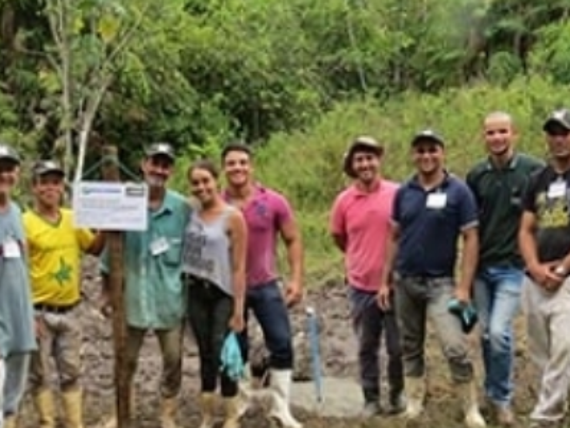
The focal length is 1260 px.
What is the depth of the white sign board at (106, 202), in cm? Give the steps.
Edges: (74, 205), (147, 207)
Actual span ≈ 33.3 cm
Span in pixels = √((147 − 74)² + (207 − 205)²) = 73 px
Distance = focal length × actual span ÷ span in pixels = 1260 × 33.3 ÷ 73 = 574.8 cm
